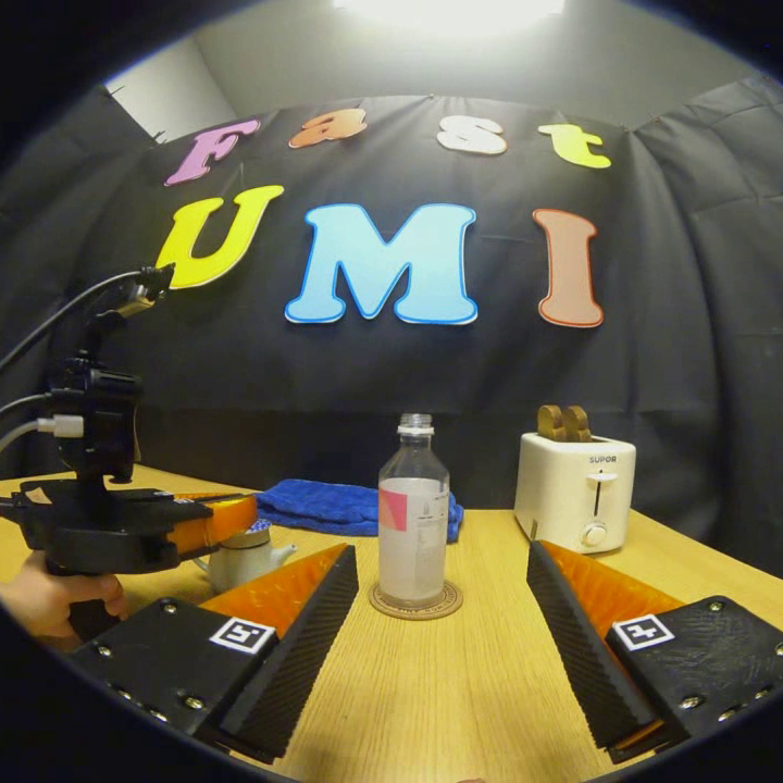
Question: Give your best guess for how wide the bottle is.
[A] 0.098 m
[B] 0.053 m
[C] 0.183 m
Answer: [B]

